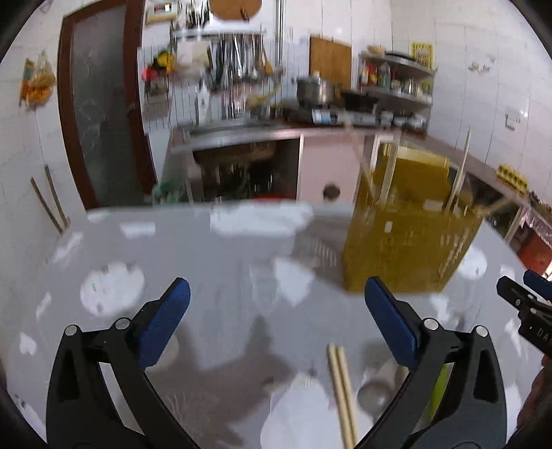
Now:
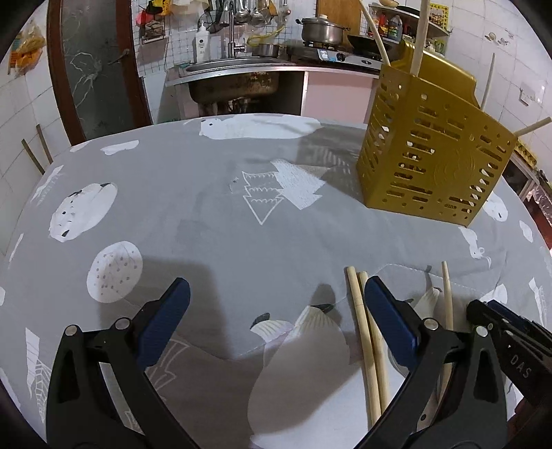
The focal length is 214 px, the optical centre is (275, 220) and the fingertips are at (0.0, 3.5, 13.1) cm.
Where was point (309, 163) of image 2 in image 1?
[302, 256]
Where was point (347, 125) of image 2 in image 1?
[336, 215]
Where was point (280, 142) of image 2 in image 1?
[278, 237]
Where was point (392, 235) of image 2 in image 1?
[366, 314]
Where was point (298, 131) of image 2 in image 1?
[294, 223]
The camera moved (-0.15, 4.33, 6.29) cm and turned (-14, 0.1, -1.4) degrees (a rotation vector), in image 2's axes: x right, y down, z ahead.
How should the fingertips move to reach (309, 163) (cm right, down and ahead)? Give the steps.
Same point in image 1: (302, 256)
Lens distortion: too large to triangulate
Estimated depth ~ 23.1 cm
Right of the camera ~ 3.8 cm
Down from the camera ~ -6.3 cm
From the fingertips = (right, down, depth) - fingertips = (3.8, -6.3, 23.1) - (0.0, 3.5, 13.1) = (3.8, -9.8, 10.0) cm
Between the fingers? no
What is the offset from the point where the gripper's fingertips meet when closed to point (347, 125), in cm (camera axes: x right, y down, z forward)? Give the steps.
Same point in image 1: (336, 215)
Lens distortion: too large to triangulate
Estimated depth ~ 29.6 cm
Right of the camera ~ 11.2 cm
Down from the camera ~ -14.6 cm
From the fingertips = (right, down, depth) - fingertips = (11.2, -14.6, 29.6) - (0.0, 3.5, 13.1) = (11.2, -18.1, 16.5) cm
Between the fingers? no
